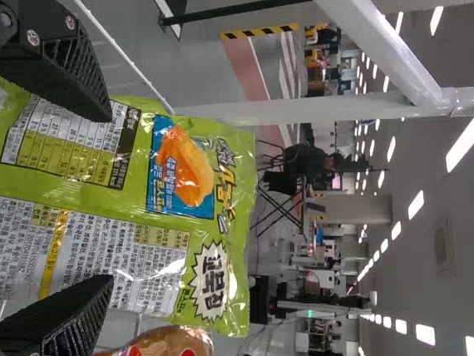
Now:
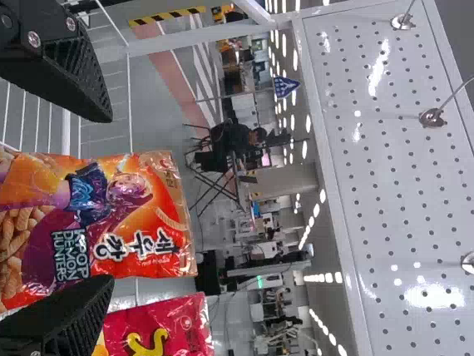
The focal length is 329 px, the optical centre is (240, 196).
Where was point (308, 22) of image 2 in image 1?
out of view
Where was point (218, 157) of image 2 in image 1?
[288, 178]
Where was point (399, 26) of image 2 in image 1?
out of view
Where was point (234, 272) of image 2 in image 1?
[285, 303]
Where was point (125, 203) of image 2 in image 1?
out of view
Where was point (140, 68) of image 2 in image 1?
[223, 79]
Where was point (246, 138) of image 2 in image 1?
[321, 164]
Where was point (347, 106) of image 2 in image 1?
out of view
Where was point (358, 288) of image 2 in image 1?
out of view
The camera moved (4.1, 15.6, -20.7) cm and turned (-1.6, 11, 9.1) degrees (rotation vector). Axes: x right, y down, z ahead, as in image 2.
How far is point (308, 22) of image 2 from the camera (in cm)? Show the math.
Match in image 1: out of view, so can't triangulate
Depth ≈ 45.3 cm
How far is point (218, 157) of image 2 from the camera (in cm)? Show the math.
Match in image 1: (288, 178)
Lens distortion: small
Corrected for the turn = (288, 178) rotated by (1.6, -11, -9.1) degrees = (221, 167)
Disparity in y = 167 - 157 = 10 px
Pixels from centre = 167 - 196 = -29 px
Depth = (focal length * move down - pixels from centre * move ahead) / disparity = (329 * 15.6 - (-29) * (-20.7)) / 10 = (5132.4 - 600.3) / 10 = 4532.1 / 10 = 453.2 cm
